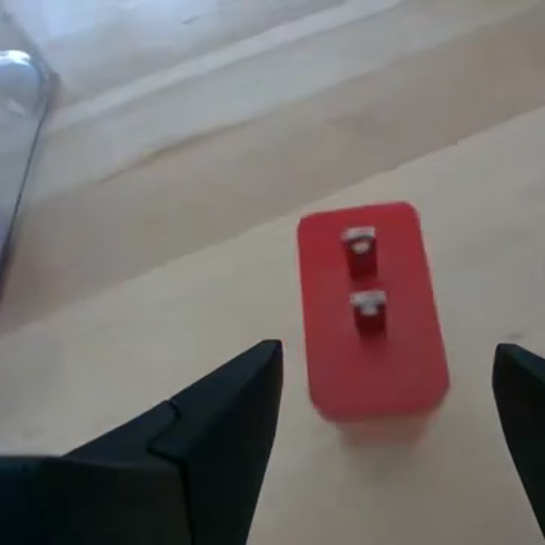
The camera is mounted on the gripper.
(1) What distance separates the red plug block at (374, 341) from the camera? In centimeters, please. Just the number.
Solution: 9.8
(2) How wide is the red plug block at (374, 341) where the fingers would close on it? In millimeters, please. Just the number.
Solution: 27
